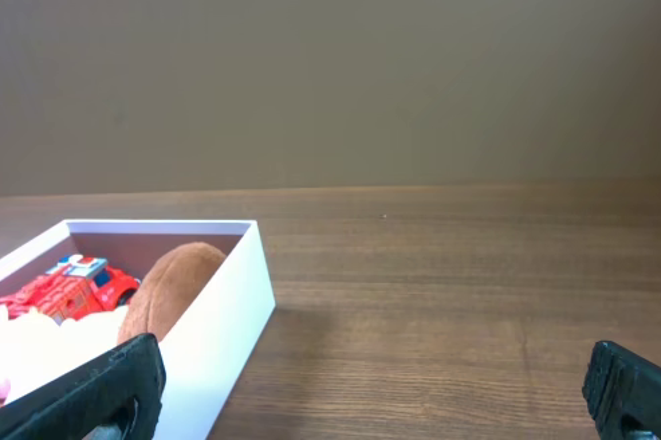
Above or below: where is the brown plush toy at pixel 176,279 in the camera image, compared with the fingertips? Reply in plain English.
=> In the camera image, the brown plush toy at pixel 176,279 is above the fingertips.
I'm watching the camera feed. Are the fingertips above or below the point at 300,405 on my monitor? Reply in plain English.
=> In the camera image, the fingertips are above the point at 300,405.
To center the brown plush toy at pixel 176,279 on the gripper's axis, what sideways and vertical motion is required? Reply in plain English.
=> The in-plane displacement from the gripper axis to the brown plush toy at pixel 176,279 amounts to 5.8in to the left and 4.3in down.
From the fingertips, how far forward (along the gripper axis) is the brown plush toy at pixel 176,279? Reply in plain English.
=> Moving straight along its axis, the tool tip reaches the level of the brown plush toy at pixel 176,279 after 7.2in.
